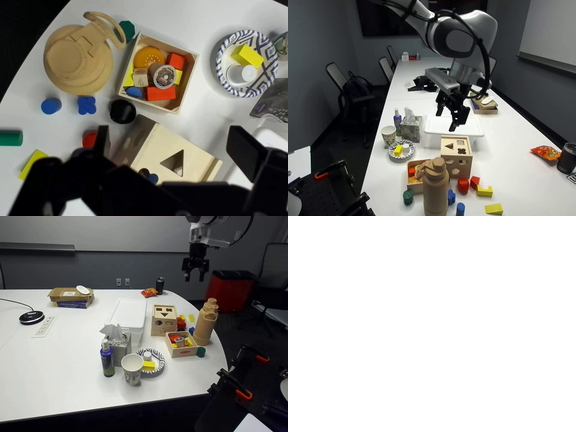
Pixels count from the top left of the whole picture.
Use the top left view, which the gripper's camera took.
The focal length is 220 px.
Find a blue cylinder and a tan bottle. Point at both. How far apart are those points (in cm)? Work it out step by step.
Blue cylinder: pixel (51, 106), depth: about 41.6 cm
Tan bottle: pixel (76, 69), depth: about 22.9 cm
Gap in the image plane: about 9.8 cm
Depth gap = 41.6 - 22.9 = 18.7 cm
Distance = sqrt(gap in the image plane^2 + depth gap^2) = sqrt(9.8^2 + 18.7^2) = 21.1 cm
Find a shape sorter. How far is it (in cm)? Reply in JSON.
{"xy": [166, 145], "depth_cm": 38.0}
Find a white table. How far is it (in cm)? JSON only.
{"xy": [22, 117], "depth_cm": 47.4}
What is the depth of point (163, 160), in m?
0.383
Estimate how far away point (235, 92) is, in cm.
49.8
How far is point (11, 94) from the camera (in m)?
0.467
